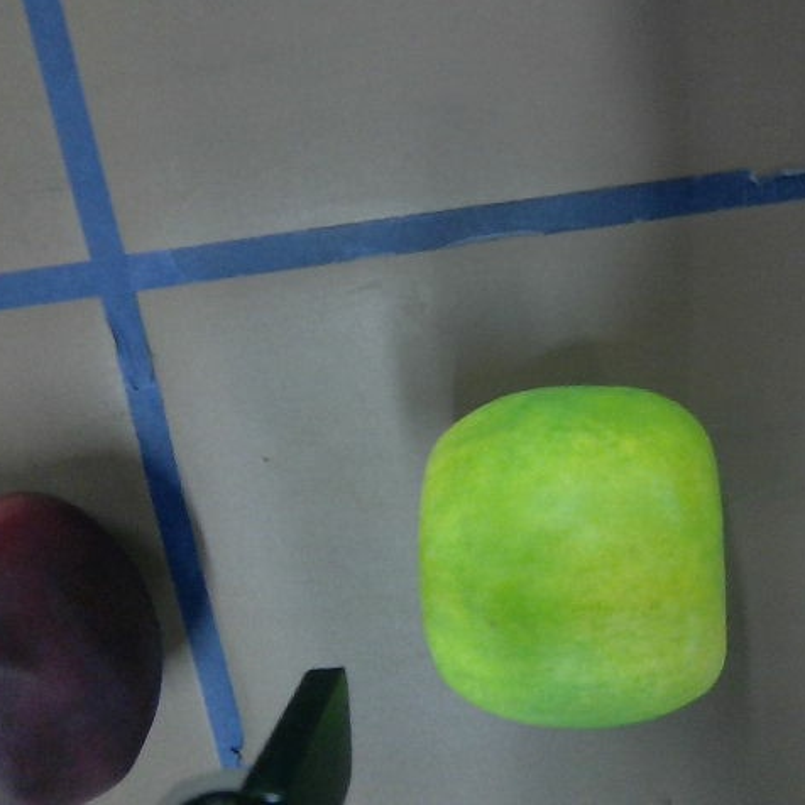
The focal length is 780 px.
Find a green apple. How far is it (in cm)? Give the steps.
Location: (572, 555)
Endpoints: (568, 386), (576, 727)
Apparent size = sqrt((576 - 568)^2 + (727 - 386)^2) = 341 px
Physical size ≈ 7.5 cm
Depth = focal length * physical size / apparent size = 780 * 7.5 / 341 = 17.2 cm
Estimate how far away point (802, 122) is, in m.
0.20
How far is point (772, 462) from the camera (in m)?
0.23
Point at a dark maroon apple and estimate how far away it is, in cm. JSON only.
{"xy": [51, 645], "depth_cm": 18.9}
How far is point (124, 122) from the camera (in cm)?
20.5
